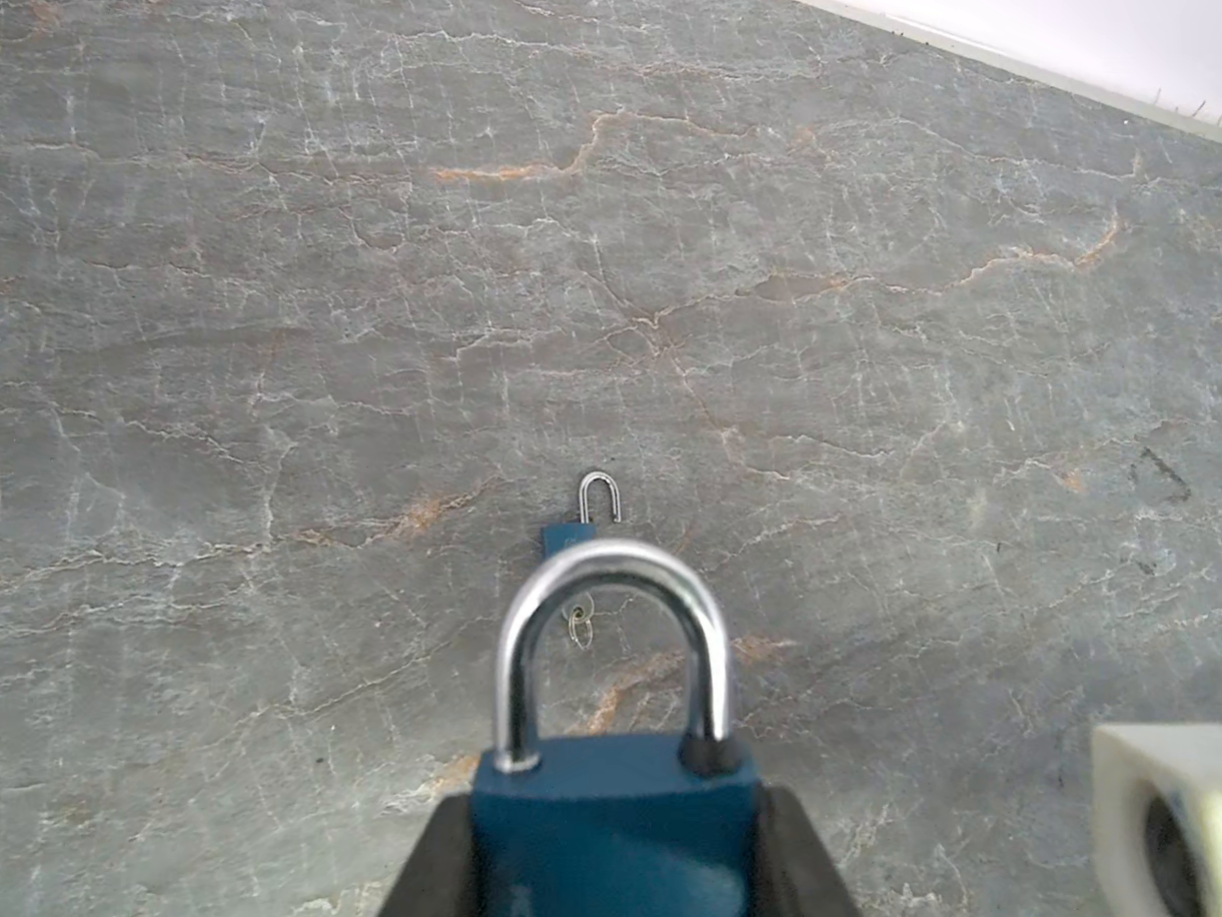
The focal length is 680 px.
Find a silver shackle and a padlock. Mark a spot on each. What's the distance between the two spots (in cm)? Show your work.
Silver shackle: pixel (613, 560), depth ≈ 9.0 cm
Padlock: pixel (620, 819), depth ≈ 7.9 cm
Difference in the image plane ≈ 2.7 cm
Depth difference = 9.0 - 7.9 = 1.1 cm
Total distance = sqrt(difference in the image plane^2 + depth difference^2) = sqrt(2.7^2 + 1.1^2) = 2.9 cm
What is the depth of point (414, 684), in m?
0.278
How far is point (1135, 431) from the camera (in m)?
0.437
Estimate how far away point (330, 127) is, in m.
0.340
